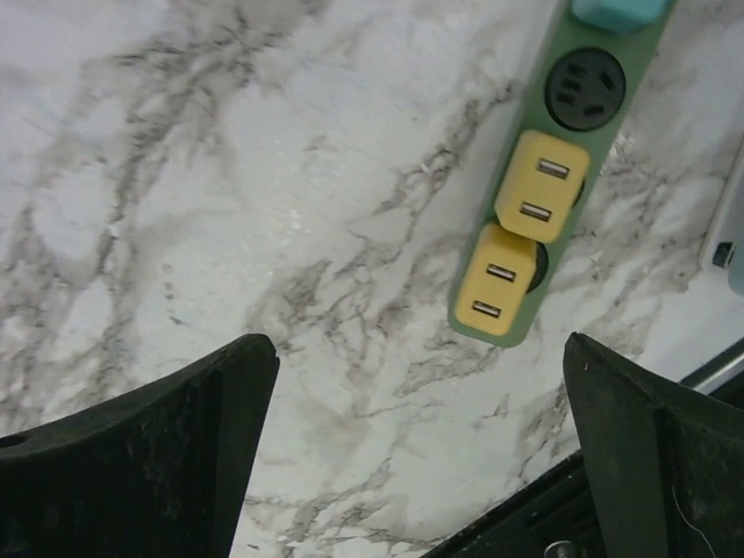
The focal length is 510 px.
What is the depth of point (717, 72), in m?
0.252
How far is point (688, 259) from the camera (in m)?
0.288
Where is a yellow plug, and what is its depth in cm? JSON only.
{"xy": [549, 163], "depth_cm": 19.7}
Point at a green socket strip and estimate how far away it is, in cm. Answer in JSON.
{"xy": [573, 37], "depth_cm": 22.4}
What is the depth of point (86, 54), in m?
0.265
